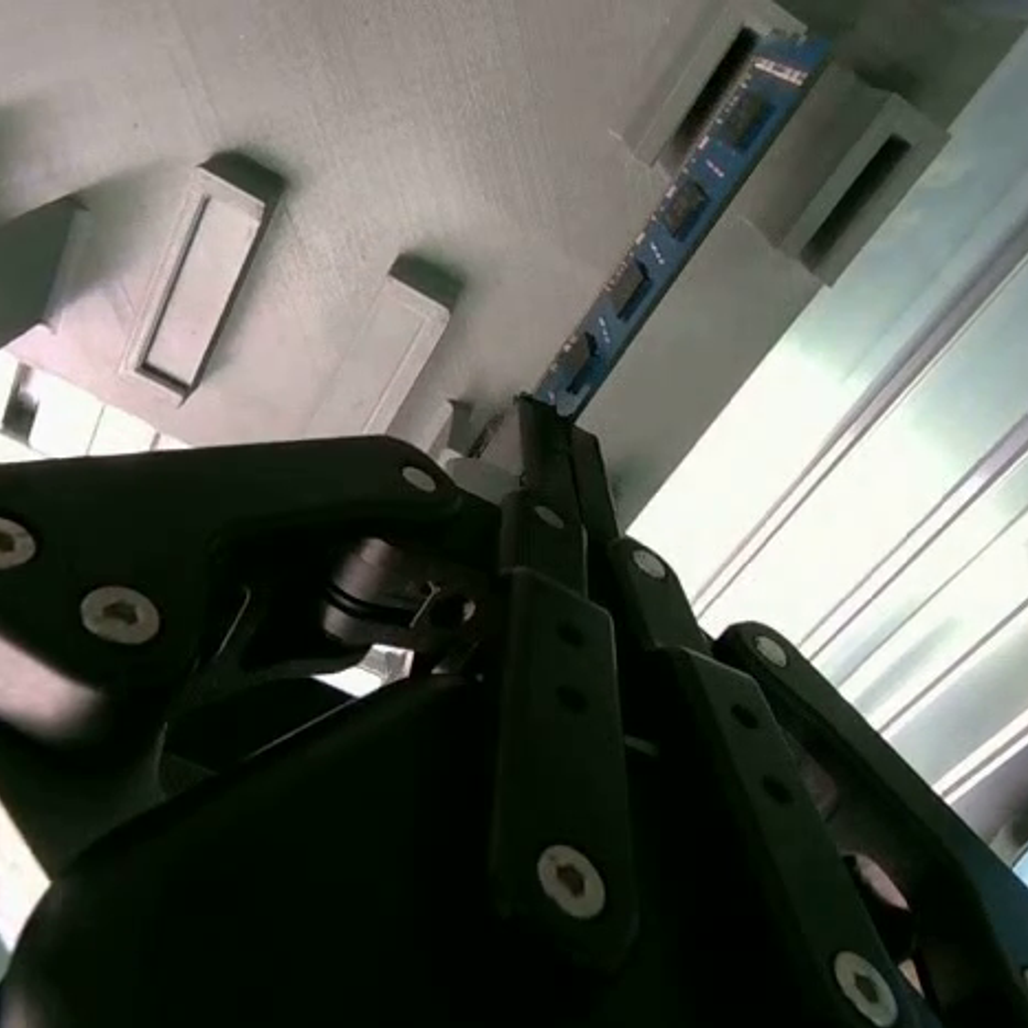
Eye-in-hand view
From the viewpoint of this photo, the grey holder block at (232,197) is 18.9 cm away.
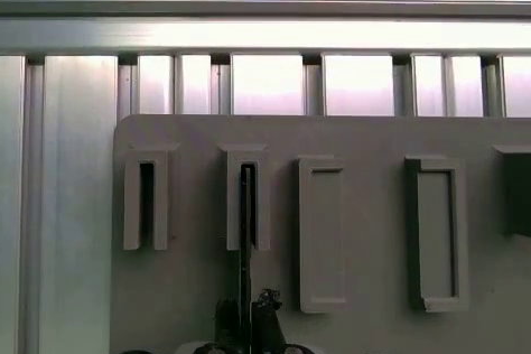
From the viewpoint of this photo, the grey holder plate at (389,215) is 18.1 cm away.
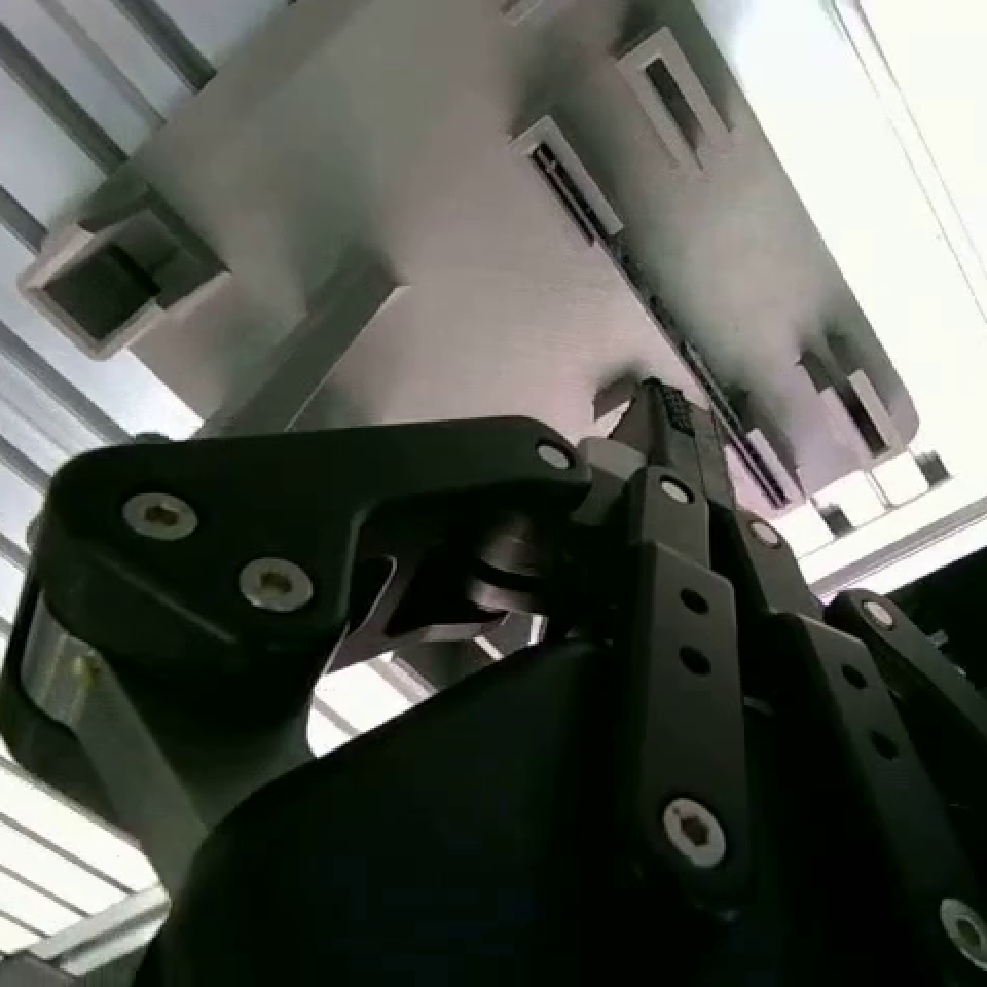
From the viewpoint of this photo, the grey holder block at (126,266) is 24.3 cm away.
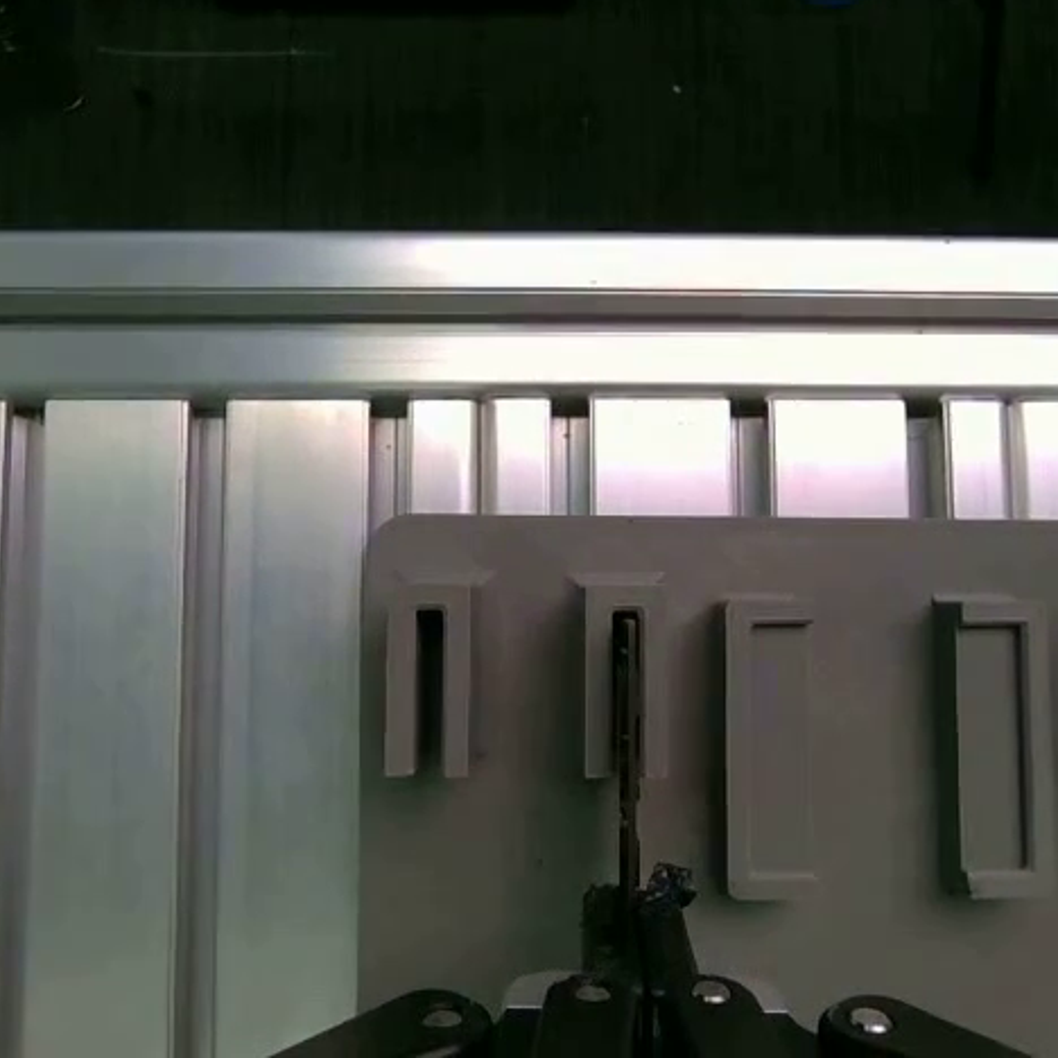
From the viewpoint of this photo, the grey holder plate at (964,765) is 17.8 cm away.
